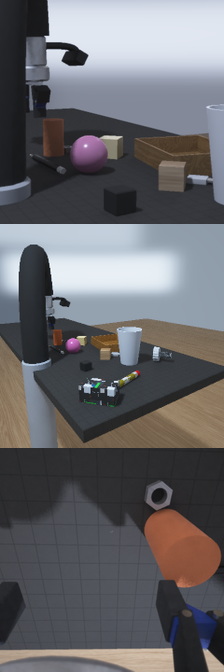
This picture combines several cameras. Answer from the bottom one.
Looking at the nut at (164, 499) and the cylinder at (181, 548), what sits nearer the lens is the cylinder.
The picture puts the surface at (69, 564) at a depth of 7.3 in.
Measured from the camera, the surface at (158, 557) is 4.7 in away.
Along the camera's viewing axis, the surface at (51, 530) is 6.6 in out.
In this photo, of the surface at (142, 633) and the surface at (219, 464), the more distant one is the surface at (142, 633).
The camera's distance to the surface at (123, 654) comes out to 60.6 in.
The segment joining the cylinder at (181, 548) and the nut at (164, 499) has a length of 2.4 in.
The 3D distance between the surface at (69, 564) and the surface at (38, 577) comes to 1.4 in.
